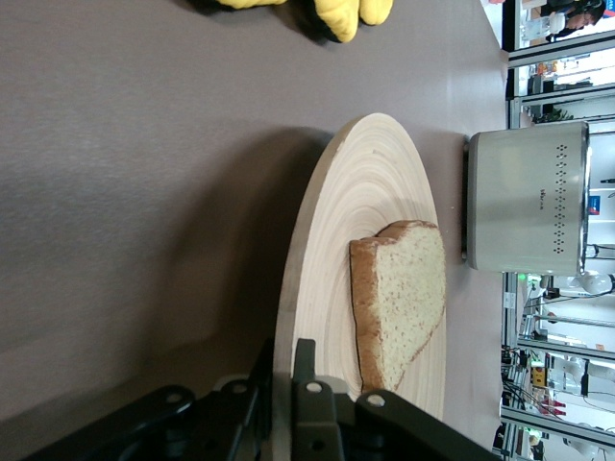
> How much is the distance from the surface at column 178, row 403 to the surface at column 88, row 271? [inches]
The distance is about 2.2 in.
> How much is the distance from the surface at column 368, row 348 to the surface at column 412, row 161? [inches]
The distance is about 5.8 in.
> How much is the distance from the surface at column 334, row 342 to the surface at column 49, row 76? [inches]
The distance is about 7.1 in.
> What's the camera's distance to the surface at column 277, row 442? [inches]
The camera is 5.0 in from the surface at column 277, row 442.
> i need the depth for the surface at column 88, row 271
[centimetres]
I'd estimate 12.7 cm.
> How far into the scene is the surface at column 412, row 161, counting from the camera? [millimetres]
I'd estimate 293 mm.
